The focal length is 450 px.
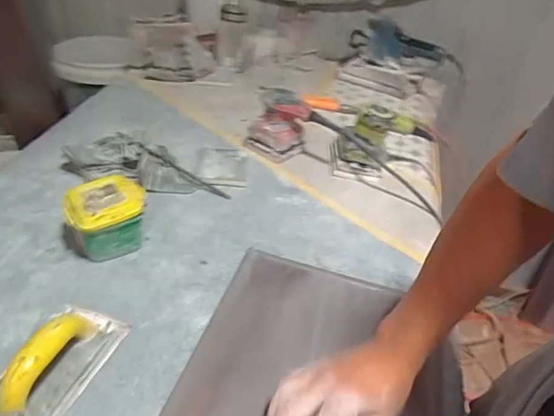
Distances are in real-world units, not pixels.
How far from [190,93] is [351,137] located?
1.619 ft

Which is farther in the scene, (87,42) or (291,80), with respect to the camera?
(87,42)

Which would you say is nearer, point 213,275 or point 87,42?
point 213,275

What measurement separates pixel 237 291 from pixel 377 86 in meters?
0.885

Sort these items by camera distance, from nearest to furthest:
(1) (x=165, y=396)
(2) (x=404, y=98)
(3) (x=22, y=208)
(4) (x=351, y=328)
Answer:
1. (1) (x=165, y=396)
2. (4) (x=351, y=328)
3. (3) (x=22, y=208)
4. (2) (x=404, y=98)

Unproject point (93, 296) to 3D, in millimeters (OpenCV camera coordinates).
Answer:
(-249, 121, 602)

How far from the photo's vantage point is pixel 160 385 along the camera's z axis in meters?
0.510

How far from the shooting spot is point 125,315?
583 mm

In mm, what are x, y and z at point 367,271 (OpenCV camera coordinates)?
(146, 103, 715)

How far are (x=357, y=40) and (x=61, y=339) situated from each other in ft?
3.885

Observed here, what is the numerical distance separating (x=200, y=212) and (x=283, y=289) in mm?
234

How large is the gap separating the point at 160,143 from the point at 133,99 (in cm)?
28.5

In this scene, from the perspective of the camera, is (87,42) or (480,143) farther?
(87,42)

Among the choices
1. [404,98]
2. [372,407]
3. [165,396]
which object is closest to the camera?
[372,407]

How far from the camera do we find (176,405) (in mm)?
493

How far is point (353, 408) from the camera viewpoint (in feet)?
1.407

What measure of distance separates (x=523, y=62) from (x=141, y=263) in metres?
1.262

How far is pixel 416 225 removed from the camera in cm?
82.2

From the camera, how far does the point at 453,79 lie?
4.458ft

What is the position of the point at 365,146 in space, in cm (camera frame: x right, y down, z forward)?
(18.0, -12.3, 92.4)

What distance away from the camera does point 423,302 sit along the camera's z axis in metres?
0.443

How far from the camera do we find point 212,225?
76.5 cm

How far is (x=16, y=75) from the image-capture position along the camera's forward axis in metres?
1.556
